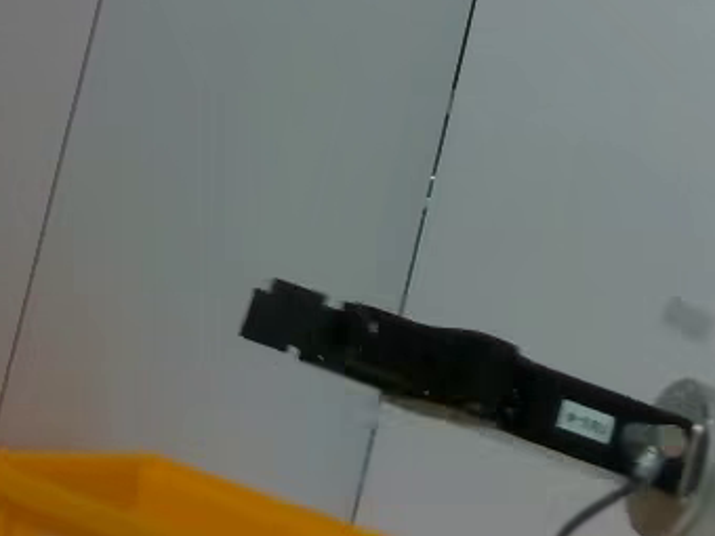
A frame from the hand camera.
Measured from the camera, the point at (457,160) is 37 in away.
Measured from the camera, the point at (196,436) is 30 in away.
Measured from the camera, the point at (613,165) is 36 in away.
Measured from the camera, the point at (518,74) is 37 in away.
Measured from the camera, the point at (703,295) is 34 in away.
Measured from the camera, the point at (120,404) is 27 in away.
